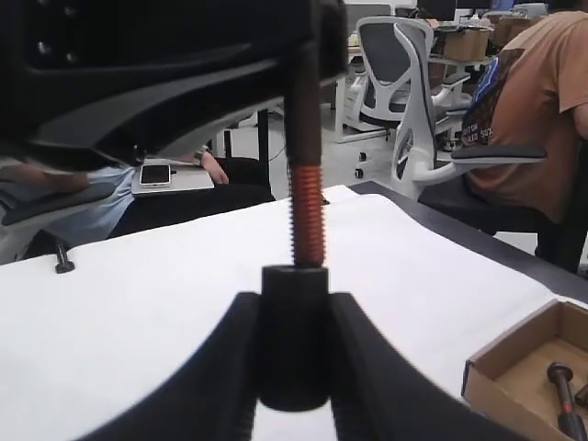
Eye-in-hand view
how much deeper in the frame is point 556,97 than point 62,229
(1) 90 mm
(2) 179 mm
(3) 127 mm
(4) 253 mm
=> 2
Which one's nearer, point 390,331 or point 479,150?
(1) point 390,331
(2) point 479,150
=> 1
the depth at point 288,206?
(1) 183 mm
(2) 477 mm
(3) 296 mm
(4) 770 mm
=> 4
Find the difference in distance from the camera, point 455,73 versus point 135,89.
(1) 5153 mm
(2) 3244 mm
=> 2
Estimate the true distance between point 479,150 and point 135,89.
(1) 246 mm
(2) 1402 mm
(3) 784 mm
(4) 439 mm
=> 2
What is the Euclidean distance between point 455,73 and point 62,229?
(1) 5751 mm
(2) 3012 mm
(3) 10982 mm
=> 2
